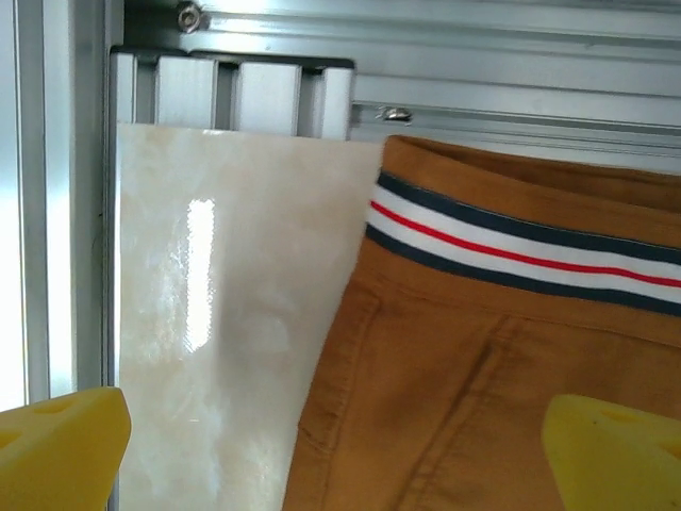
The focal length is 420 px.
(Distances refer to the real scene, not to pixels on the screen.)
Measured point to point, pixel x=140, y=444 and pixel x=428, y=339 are 0.110 metres apart.
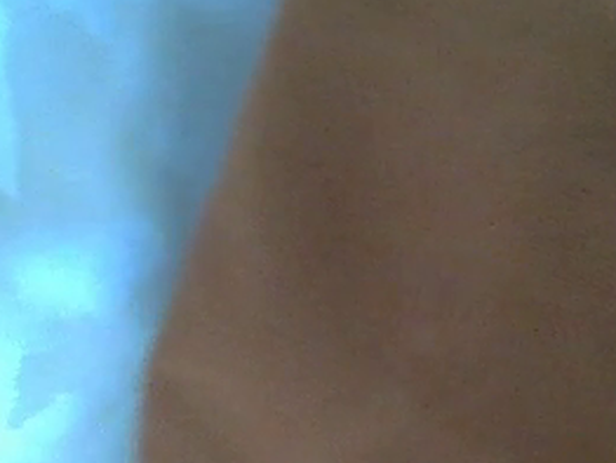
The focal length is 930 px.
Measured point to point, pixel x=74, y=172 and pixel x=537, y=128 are 0.080 metres apart.
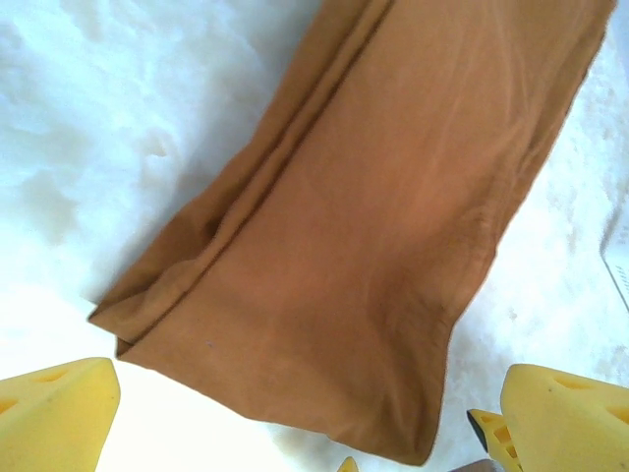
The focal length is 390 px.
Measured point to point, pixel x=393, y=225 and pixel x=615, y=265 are 0.387 metres apart.
